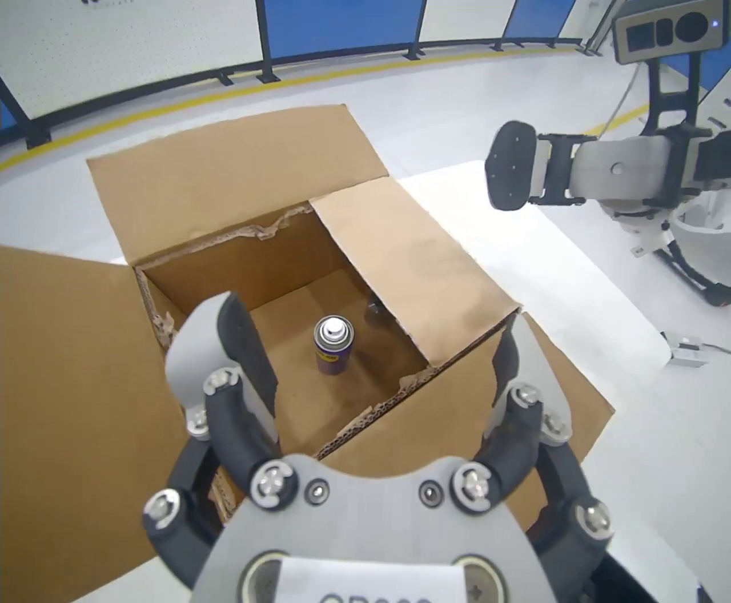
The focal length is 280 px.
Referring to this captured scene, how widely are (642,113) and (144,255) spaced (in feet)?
13.765

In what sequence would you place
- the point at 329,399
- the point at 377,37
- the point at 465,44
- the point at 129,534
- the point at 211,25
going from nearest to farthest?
the point at 129,534, the point at 329,399, the point at 211,25, the point at 377,37, the point at 465,44

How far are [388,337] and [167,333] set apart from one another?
0.889 feet

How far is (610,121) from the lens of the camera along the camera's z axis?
2.219 meters

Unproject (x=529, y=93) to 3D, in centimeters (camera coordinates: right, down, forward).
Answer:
(141.1, -186.3, 231.3)

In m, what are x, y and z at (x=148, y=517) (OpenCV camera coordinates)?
(-0.055, 0.053, 0.062)

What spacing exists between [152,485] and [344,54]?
2.873m

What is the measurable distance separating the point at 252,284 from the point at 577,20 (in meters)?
4.913

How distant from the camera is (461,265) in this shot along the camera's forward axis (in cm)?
29.9

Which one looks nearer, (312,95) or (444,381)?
(444,381)

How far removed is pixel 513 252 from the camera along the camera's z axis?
54.0 cm

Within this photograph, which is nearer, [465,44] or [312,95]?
[312,95]

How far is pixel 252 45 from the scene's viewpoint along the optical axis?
1763 millimetres

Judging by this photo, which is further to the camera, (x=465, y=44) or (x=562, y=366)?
(x=465, y=44)

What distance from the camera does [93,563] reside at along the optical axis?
105 mm

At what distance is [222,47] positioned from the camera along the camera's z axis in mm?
1688

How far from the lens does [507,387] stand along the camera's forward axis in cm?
8.6

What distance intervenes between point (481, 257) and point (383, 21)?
261.4 cm

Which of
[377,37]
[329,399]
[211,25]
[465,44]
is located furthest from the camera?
[465,44]

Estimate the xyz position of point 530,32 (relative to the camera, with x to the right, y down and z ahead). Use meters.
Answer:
(1.737, -2.957, 2.724)

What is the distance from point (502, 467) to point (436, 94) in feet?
8.730

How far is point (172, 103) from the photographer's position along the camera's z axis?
175.7cm

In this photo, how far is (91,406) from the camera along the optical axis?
148mm
